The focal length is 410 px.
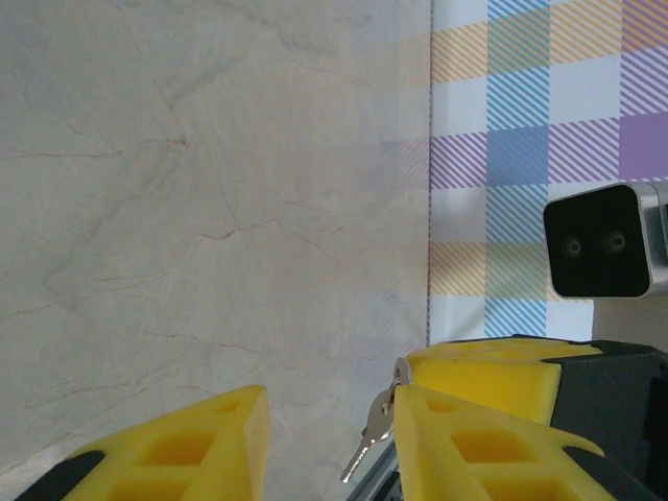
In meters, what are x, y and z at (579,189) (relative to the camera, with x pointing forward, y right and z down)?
(0.593, 0.367, -0.091)

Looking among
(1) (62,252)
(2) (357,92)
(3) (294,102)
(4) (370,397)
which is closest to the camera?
(1) (62,252)

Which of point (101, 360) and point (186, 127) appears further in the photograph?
point (186, 127)

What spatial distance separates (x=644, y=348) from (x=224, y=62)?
0.223 meters

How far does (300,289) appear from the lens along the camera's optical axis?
0.293m

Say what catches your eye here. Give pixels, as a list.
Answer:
- key (371, 438)

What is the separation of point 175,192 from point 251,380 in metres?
0.120

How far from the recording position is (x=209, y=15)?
208 mm

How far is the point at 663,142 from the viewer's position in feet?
1.799

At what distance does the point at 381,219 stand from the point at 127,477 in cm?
39.5

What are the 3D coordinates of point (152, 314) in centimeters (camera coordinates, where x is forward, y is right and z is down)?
(18.1, -7.8, 2.8)

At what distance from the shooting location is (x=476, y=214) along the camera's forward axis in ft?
2.157

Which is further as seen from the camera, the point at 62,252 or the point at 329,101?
the point at 329,101

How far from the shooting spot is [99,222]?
158 mm

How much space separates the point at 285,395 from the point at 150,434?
0.719ft

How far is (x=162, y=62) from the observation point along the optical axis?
18.3 cm

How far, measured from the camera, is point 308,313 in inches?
11.97

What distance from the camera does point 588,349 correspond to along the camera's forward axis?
0.127 meters
